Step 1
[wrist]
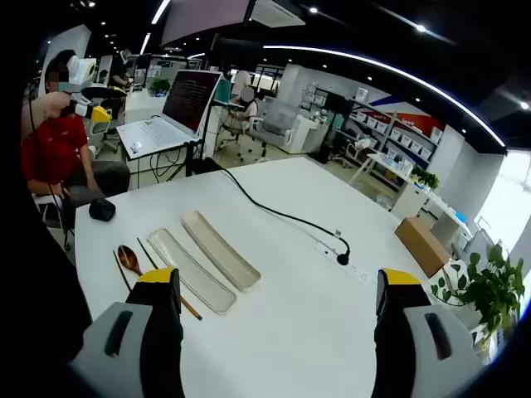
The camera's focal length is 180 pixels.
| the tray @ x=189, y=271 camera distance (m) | 0.300 |
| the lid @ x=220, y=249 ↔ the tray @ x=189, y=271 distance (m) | 0.090 |
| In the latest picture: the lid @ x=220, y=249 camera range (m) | 0.367 |
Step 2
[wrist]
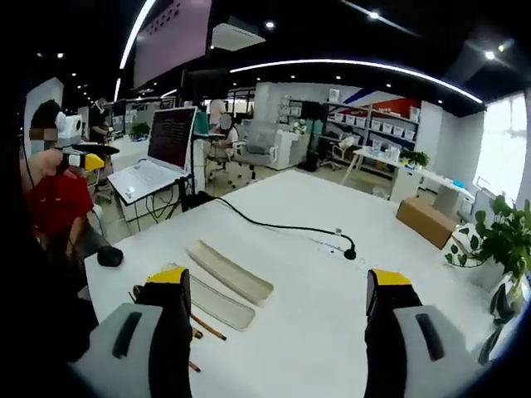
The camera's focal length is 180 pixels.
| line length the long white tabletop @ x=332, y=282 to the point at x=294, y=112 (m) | 5.426 |
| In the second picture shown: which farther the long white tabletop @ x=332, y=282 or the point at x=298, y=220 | point at x=298, y=220 |
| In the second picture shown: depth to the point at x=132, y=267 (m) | 0.306 |
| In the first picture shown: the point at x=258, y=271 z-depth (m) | 0.357 |
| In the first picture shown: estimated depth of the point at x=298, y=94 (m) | 4.986 |
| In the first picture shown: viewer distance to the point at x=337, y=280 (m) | 0.387 |
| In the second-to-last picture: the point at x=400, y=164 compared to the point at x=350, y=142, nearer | point at x=400, y=164 |
